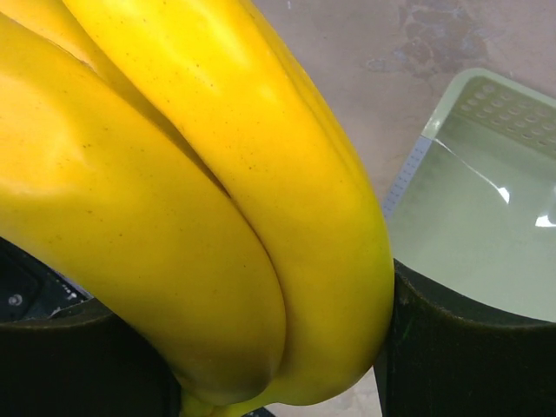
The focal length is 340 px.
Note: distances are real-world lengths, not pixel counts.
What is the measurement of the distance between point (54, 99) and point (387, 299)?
9.0 cm

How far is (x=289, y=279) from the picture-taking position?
83mm

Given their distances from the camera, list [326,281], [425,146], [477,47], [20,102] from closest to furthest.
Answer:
[20,102]
[326,281]
[425,146]
[477,47]

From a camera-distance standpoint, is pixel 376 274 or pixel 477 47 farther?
pixel 477 47

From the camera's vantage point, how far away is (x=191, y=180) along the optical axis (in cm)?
7.2

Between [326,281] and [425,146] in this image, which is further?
[425,146]

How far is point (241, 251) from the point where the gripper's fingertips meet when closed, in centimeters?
7.4

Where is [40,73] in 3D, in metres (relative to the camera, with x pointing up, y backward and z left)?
(0.026, -0.062, 0.045)

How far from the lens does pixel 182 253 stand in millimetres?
70

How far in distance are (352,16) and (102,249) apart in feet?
1.213

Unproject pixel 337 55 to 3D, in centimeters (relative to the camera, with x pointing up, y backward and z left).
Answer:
(16.5, -35.4, -5.6)

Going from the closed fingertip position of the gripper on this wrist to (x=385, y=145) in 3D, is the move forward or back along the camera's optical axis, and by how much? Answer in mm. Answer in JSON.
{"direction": "forward", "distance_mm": 199}

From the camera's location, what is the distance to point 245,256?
7.7 cm

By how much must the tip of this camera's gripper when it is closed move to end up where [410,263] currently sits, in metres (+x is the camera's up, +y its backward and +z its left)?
(-0.036, -0.197, -0.130)

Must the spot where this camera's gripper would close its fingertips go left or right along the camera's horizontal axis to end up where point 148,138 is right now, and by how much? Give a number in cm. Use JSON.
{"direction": "left", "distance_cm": 2.6}

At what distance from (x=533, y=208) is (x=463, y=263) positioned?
8.4 centimetres

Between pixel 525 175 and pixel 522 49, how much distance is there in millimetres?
123

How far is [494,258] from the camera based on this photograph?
333 millimetres

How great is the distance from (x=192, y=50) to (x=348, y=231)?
0.051 metres

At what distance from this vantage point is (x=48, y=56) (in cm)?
6.4

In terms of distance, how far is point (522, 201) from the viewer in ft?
1.075

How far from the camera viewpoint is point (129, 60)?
0.221 feet

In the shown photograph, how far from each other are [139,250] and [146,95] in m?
0.032

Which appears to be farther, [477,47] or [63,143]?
[477,47]

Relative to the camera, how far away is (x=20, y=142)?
61mm

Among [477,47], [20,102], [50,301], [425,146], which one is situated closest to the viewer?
[20,102]

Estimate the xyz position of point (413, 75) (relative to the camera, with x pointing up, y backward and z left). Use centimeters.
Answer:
(13.9, -34.2, -13.1)
